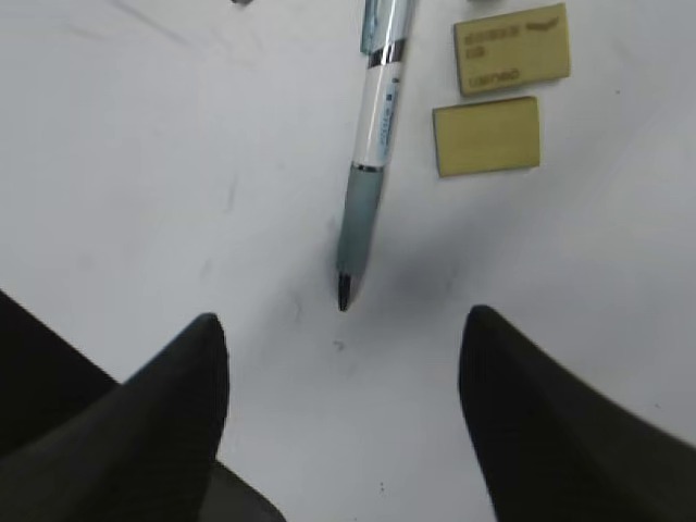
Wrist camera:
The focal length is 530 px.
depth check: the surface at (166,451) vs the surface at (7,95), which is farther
surface at (7,95)

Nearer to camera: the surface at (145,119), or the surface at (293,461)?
surface at (145,119)

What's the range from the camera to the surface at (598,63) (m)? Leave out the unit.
0.158

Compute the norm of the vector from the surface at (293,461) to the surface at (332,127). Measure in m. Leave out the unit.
0.135

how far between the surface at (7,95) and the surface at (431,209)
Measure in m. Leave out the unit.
0.147

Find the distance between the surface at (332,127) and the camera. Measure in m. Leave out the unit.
0.171

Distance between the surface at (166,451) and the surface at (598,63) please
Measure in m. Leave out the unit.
0.151

